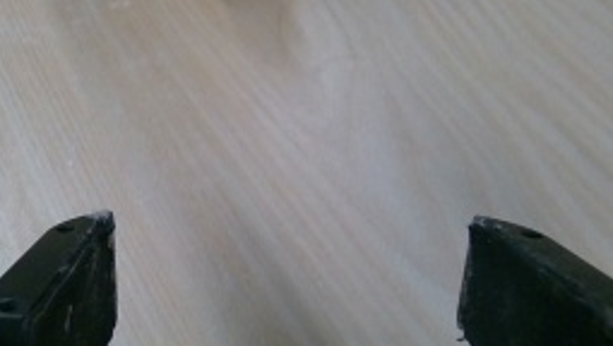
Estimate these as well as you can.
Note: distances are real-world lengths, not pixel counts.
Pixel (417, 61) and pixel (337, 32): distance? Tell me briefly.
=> The distance is about 1.2 inches.
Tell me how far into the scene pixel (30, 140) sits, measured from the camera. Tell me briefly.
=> 6.8 inches or so.
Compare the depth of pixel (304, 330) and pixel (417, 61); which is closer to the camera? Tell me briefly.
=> Pixel (304, 330) is nearer the lens.
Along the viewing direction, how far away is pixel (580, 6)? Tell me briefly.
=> Roughly 8.0 inches.
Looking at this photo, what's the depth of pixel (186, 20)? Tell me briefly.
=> It's roughly 7.6 inches from the lens.
